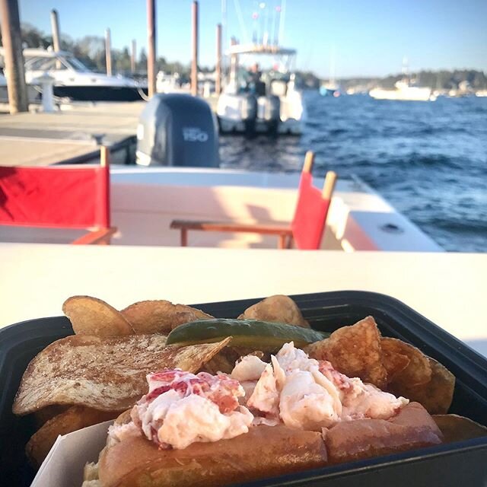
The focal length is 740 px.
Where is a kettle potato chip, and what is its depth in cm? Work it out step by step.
Pixel: (160, 316)
Edge pixels: (123, 316), (211, 316)
Apparent span = 211 - 123 = 88 px
True span: about 5.6 cm
Distance from the camera = focal length * true span / apparent span = 740 * 5.6 / 88 = 47.1 cm
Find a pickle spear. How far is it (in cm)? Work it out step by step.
Pixel: (243, 333)
Edge pixels: (170, 332), (329, 335)
Apparent span = sqrt((329 - 170)^2 + (335 - 332)^2) = 159 px
True span: about 9.4 cm
Distance from the camera = focal length * true span / apparent span = 740 * 9.4 / 159 = 43.7 cm
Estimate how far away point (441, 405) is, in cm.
44.6
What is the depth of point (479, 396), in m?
0.445
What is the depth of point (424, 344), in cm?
47.5
